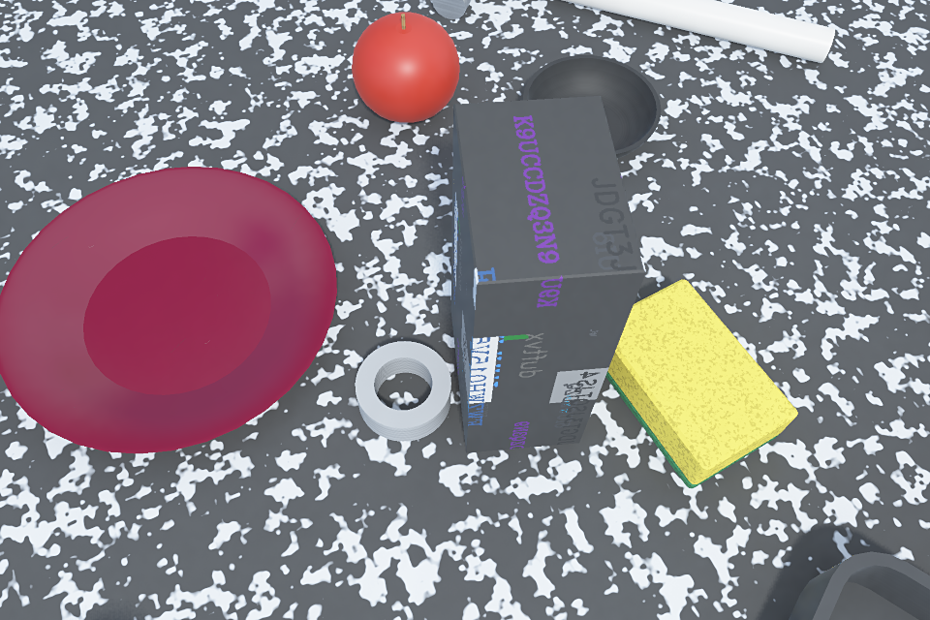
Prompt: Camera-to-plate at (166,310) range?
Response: roughly 47.7 cm

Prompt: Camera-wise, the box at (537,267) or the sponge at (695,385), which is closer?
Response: the box

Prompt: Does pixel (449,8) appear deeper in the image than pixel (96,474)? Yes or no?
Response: yes

